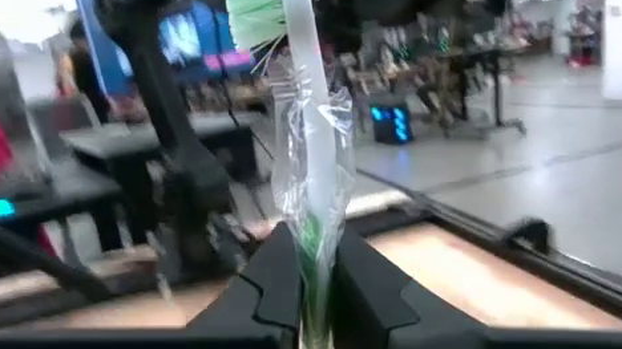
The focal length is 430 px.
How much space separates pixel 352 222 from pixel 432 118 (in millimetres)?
5210

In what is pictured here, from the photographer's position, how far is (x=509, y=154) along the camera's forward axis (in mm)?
4273

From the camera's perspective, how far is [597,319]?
43.4cm

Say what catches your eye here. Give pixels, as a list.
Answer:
- toothbrush (315,100)

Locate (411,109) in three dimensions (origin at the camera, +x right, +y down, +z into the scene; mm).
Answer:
(1303, -858, 5789)

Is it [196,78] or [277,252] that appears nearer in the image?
[277,252]

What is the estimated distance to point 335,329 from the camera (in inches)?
3.48

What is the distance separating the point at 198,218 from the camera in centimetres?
58.0

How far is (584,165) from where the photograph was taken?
3.712 meters

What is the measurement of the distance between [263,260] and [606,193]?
3.643 m

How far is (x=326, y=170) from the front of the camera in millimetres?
85

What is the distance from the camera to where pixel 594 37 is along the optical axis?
577.6cm

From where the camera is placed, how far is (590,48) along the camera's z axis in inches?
229.16

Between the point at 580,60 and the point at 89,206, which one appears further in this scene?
the point at 580,60

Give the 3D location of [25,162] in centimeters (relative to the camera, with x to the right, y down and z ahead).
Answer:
(-86.7, -3.6, 123.0)

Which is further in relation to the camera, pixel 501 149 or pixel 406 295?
pixel 501 149

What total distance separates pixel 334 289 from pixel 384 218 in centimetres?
63.5

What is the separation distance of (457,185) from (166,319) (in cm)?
341.3
